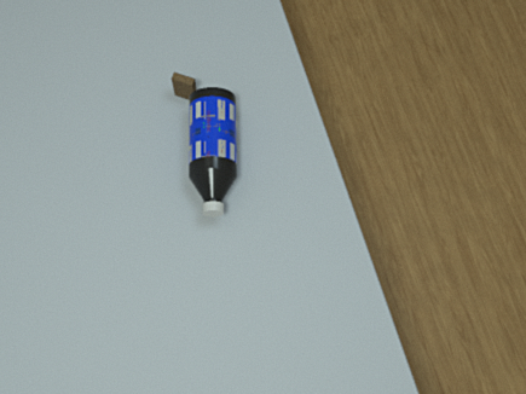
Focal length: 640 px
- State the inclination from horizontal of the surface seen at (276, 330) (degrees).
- 0 degrees.
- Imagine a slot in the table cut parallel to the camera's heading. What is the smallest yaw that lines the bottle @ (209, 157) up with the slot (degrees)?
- 5 degrees.
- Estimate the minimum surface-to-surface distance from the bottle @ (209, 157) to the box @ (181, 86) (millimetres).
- 12 mm.
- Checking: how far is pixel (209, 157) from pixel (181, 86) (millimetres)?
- 138 mm.
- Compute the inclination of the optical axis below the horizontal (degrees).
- 71 degrees.
